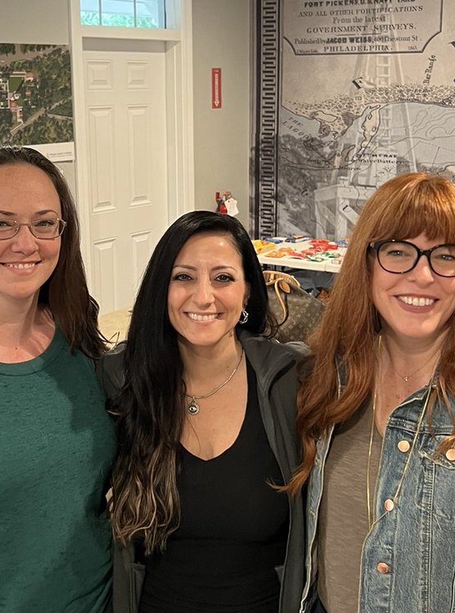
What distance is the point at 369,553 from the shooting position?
1.39 m

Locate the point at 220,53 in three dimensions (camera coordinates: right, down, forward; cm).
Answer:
(-5, -179, 626)

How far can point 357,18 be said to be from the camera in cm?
612

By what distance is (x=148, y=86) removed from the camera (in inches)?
230

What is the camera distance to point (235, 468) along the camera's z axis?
1.55m

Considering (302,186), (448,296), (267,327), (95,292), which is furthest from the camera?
(302,186)

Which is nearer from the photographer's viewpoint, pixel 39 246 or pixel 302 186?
pixel 39 246

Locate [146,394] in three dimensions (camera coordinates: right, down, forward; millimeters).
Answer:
(-142, 154, 1573)

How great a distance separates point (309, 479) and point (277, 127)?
535cm

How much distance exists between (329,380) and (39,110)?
3749 mm

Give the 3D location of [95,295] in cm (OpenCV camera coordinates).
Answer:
(-82, -7, 555)

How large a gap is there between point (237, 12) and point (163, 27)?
755mm

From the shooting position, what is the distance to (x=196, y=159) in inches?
244

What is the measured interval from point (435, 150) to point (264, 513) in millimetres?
4907

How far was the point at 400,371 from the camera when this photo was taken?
144 centimetres

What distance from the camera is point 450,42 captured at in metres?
5.82

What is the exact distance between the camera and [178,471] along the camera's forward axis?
1.56m

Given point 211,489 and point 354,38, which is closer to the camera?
point 211,489

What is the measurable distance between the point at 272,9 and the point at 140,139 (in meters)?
1.52

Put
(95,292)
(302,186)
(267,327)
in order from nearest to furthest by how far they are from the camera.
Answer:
1. (267,327)
2. (95,292)
3. (302,186)

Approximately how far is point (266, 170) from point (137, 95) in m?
1.35

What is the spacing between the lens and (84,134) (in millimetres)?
5161
